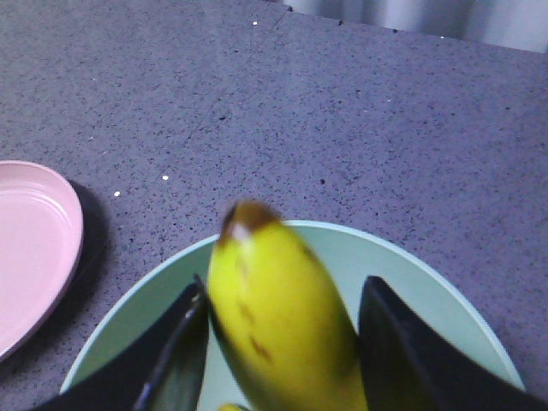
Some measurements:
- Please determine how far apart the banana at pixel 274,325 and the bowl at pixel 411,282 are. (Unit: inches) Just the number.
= 5.1
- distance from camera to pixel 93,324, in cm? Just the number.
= 30.0
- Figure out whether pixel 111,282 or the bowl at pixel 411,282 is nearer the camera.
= bowl at pixel 411,282
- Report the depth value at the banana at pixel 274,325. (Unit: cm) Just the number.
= 9.5
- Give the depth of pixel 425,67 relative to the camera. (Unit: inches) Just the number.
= 16.8
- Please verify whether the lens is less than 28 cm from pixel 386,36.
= no
